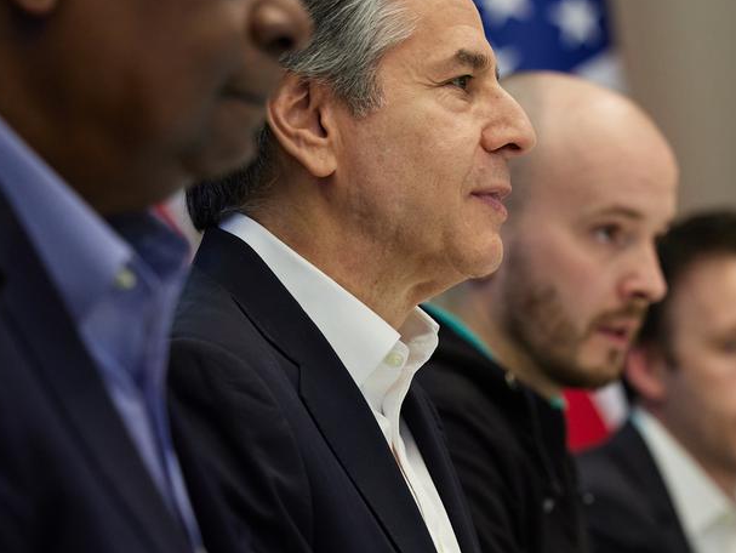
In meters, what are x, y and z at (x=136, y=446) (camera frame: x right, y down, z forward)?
(-0.14, 0.10, 2.16)

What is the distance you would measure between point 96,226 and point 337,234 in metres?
1.59

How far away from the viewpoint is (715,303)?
7.36 metres

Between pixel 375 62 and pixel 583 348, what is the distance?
187 centimetres

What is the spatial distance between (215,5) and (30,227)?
184mm

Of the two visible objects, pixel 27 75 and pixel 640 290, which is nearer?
pixel 27 75

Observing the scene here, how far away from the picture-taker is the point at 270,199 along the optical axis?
3.80m

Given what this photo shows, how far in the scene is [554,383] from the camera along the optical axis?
560 centimetres

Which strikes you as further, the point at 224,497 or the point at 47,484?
the point at 224,497

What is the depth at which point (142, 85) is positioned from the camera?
2187 mm

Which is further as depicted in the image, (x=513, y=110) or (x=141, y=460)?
(x=513, y=110)

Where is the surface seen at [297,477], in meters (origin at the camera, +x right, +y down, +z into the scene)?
(-0.06, 0.18, 3.17)

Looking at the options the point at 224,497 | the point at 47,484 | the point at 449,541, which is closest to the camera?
the point at 47,484

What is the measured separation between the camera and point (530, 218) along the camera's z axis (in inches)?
227

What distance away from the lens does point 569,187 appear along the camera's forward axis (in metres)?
5.76

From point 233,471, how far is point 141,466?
0.93 m

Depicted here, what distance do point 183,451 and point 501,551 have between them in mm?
2085

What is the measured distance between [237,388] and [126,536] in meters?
1.11

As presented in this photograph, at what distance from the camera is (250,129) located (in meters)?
2.34

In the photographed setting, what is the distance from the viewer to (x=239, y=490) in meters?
3.02

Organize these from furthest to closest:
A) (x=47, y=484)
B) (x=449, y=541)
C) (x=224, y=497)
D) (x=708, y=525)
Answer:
(x=708, y=525)
(x=449, y=541)
(x=224, y=497)
(x=47, y=484)

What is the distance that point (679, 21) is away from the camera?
920cm

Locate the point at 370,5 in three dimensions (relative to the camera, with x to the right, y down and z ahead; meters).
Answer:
(0.00, -0.29, 3.79)
